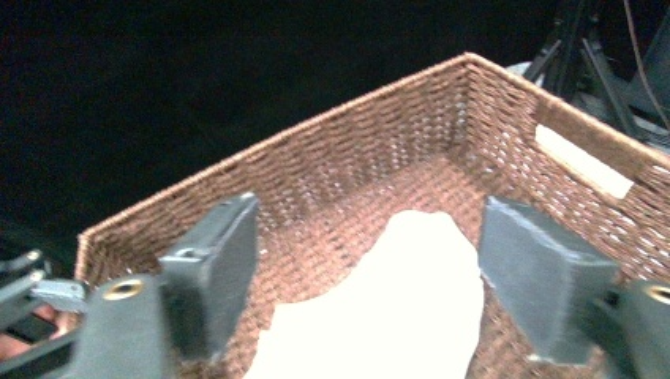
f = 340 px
The scene depth at the surface at (116, 300) is 6 centimetres.
Going straight from the white folded garment at (395, 308) to the surface at (504, 117) covers 19 centimetres.
The range from the camera to the white folded garment at (395, 308) is 29 centimetres.
Relative to the camera, the surface at (67, 41) sits at a depth of 70 centimetres.
Depth-wise, of the surface at (48, 333) and the surface at (504, 117), the nearer is the surface at (48, 333).
The distance between the camera and the surface at (596, 49) comes out to 106 centimetres.
